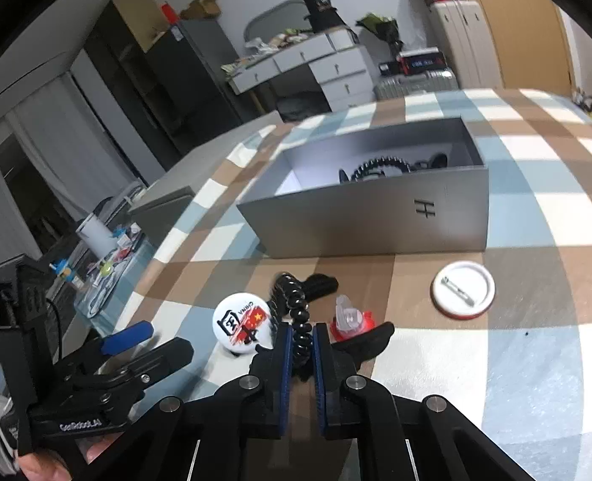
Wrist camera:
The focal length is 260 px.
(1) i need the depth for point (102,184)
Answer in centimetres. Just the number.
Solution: 254.5
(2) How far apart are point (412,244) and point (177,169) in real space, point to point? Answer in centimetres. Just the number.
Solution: 71.5
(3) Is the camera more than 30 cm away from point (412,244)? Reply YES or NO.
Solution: NO
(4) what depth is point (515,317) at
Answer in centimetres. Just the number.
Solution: 10.2
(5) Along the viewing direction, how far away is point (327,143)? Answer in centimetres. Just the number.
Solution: 23.9
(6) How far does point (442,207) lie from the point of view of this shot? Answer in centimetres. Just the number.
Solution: 13.7
